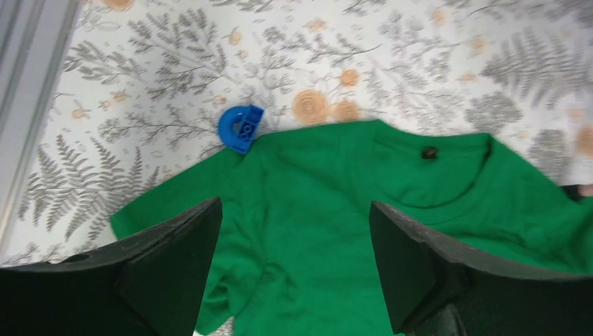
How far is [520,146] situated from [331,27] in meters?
0.266

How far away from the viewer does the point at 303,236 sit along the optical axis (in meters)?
0.309

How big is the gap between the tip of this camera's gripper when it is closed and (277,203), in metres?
0.156

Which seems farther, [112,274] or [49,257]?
[49,257]

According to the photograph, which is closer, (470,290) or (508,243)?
(470,290)

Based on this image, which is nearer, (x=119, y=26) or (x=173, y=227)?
(x=173, y=227)

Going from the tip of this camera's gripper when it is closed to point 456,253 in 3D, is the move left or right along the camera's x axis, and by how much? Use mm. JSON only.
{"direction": "right", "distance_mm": 45}

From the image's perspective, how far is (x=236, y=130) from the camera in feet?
0.997

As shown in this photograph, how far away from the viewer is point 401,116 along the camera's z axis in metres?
0.337

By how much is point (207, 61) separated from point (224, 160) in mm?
104

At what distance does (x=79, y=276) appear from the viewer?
0.184 feet

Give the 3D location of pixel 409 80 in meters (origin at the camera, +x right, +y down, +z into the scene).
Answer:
(0.126, -0.103, 0.339)

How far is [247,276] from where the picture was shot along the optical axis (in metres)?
0.300

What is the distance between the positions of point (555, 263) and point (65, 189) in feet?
1.738

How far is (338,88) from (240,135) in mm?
118

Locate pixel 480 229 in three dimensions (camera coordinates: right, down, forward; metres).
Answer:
(0.209, 0.066, 0.341)

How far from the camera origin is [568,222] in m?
0.356

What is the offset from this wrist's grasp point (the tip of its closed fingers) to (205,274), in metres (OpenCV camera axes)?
(-0.038, 0.026, -0.020)

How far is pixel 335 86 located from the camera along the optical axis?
32.7cm

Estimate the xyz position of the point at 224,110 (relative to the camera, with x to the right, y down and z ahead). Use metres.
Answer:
(-0.076, -0.063, 0.309)

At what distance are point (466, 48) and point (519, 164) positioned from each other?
15.0cm

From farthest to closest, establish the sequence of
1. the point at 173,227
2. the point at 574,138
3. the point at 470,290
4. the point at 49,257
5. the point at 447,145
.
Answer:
the point at 574,138
the point at 447,145
the point at 49,257
the point at 173,227
the point at 470,290

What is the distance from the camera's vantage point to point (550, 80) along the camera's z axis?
0.367 m

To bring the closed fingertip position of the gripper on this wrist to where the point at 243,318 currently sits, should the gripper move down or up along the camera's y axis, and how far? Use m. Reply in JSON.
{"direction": "down", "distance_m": 0.126}

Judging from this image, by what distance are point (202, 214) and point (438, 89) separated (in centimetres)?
31.9

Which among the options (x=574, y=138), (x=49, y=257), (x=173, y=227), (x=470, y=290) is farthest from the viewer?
(x=574, y=138)

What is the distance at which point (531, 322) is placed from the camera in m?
0.051
